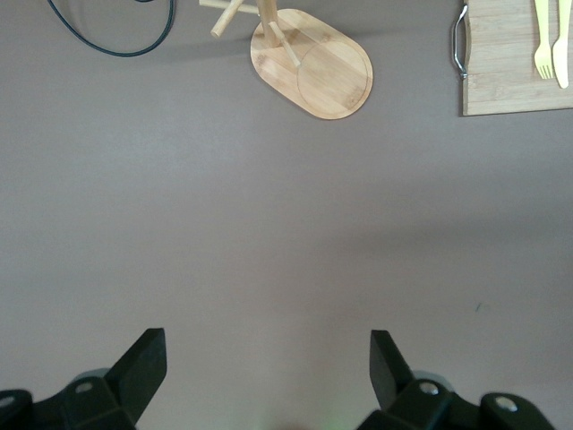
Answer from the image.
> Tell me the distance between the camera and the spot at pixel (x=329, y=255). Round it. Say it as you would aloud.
Sixty-five centimetres.
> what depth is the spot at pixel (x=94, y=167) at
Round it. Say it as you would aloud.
Sixty-two centimetres.
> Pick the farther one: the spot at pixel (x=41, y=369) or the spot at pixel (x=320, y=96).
The spot at pixel (x=41, y=369).
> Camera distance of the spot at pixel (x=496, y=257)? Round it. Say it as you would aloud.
Sixty-four centimetres.
